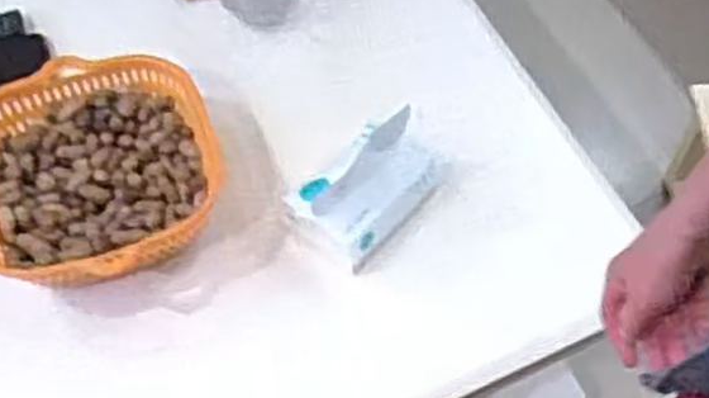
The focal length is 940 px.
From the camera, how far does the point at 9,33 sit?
109.5 centimetres

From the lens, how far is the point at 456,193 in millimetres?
974

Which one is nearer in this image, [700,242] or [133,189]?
[700,242]

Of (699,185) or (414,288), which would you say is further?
(414,288)

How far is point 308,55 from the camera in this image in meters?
1.062

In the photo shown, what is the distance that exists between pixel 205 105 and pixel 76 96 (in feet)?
0.408

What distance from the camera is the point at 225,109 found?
1.005 meters

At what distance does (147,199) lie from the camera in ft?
2.983

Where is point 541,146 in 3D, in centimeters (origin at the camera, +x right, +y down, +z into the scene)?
(19.9, -5.6, 98.8)

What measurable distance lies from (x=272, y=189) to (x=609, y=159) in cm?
108.2

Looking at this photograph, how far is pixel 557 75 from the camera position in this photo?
1863 millimetres

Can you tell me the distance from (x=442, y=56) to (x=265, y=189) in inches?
10.49

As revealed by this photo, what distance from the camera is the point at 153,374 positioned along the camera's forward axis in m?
0.880

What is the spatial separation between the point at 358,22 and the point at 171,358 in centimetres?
44.1

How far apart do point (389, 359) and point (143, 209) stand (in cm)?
26.9

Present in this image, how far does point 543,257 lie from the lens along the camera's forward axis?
919 millimetres

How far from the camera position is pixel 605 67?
1852 millimetres

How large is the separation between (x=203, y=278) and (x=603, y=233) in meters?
0.394

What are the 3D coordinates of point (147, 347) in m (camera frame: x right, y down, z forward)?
(-0.189, 0.137, 0.891)

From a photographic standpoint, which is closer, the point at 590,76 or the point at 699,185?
the point at 699,185

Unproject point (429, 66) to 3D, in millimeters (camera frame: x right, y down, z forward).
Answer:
(85, -150, 1059)

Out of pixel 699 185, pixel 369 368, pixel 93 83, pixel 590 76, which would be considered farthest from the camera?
pixel 590 76

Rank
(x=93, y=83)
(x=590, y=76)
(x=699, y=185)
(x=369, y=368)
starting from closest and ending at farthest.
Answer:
(x=699, y=185) → (x=369, y=368) → (x=93, y=83) → (x=590, y=76)
